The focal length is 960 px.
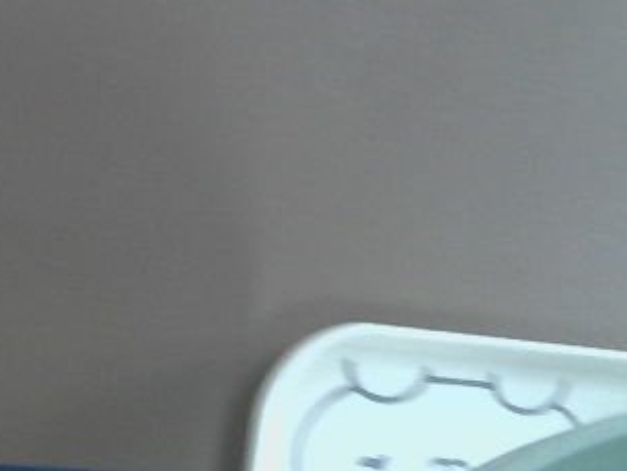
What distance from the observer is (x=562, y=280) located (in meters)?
0.353

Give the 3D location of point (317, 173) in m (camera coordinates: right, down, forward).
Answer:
(0.001, -0.020, 0.319)

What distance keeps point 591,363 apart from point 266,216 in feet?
0.430

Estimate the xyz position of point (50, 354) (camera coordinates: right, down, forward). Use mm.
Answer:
(-79, 36, 279)

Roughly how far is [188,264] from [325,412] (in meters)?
0.067

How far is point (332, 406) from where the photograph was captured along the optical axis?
0.313m

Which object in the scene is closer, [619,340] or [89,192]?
[89,192]

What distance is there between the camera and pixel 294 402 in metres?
0.305

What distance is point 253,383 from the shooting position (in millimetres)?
303

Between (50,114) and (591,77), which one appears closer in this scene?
(50,114)

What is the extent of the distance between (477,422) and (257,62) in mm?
143

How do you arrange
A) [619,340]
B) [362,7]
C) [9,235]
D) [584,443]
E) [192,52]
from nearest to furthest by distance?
[584,443] → [9,235] → [192,52] → [362,7] → [619,340]

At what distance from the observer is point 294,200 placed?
315mm

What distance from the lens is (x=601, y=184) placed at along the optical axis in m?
0.364

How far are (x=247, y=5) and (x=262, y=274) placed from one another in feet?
0.286

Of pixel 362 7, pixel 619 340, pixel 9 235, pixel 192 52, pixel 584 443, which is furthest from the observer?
pixel 619 340

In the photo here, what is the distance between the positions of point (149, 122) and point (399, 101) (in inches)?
3.46

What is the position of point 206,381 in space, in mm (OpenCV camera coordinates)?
(-33, 46, 297)

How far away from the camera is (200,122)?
12.00 inches

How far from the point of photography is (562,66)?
1.185 feet

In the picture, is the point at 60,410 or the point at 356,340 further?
the point at 356,340

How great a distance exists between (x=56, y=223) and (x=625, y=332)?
210mm

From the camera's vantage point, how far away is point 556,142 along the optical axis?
0.357 meters
